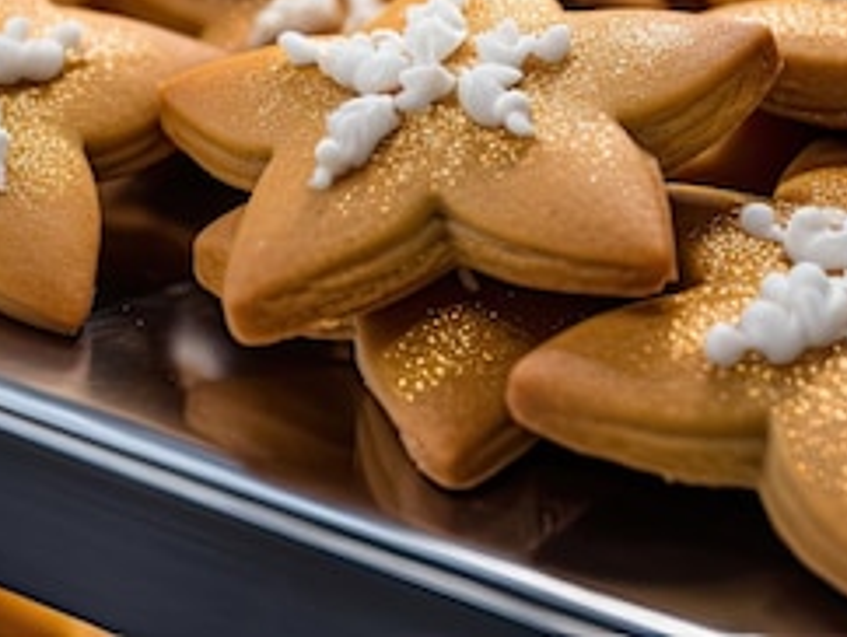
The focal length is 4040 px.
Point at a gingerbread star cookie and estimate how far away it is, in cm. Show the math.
Pixel: (460, 148)
Opposite edges: (215, 176), (775, 71)
Size in the image = √((775 − 215)² + (176 − 71)²) = 570 px
Real size ≈ 7.0 cm
Distance = focal length × real size ÷ size in the image = 4040 × 7.0 ÷ 570 = 49.6 cm
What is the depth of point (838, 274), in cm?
48.4
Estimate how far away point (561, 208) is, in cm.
48.4
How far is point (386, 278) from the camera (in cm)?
49.0
